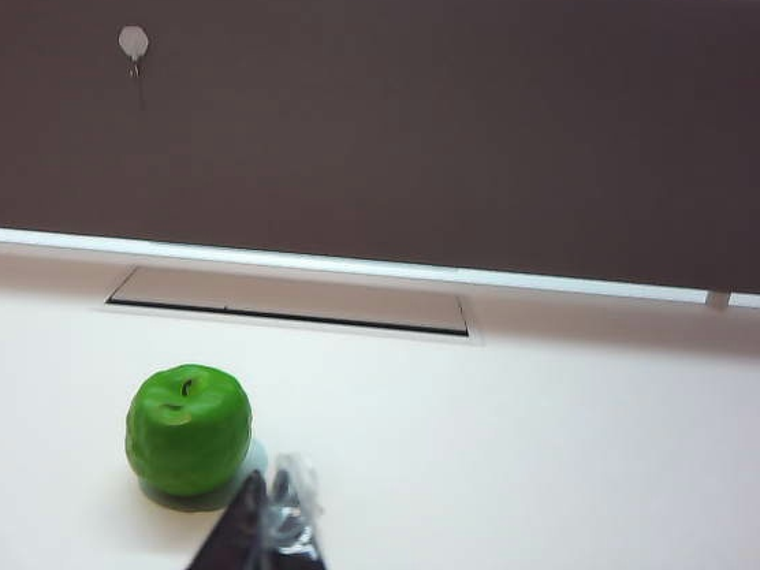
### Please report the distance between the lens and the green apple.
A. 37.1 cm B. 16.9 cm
A.

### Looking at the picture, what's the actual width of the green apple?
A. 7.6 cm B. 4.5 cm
A.

